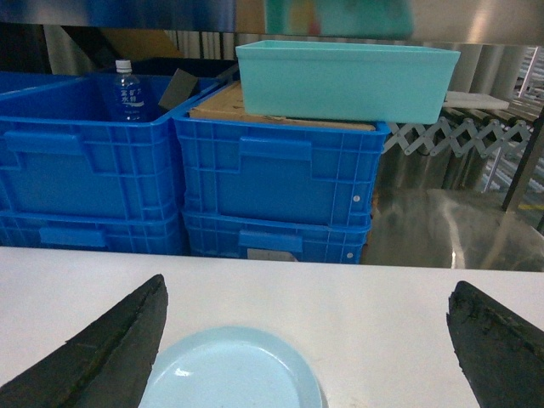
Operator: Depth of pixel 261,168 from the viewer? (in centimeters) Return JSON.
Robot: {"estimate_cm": 51.8}
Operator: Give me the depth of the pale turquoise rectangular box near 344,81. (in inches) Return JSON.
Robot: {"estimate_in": 19.8}
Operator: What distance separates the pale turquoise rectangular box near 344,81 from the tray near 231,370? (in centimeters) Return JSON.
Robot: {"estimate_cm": 41.6}
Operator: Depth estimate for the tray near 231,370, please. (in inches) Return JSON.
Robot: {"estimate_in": 14.4}
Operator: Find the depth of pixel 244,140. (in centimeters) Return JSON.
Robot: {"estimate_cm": 48.6}
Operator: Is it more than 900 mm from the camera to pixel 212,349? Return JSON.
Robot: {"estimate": false}
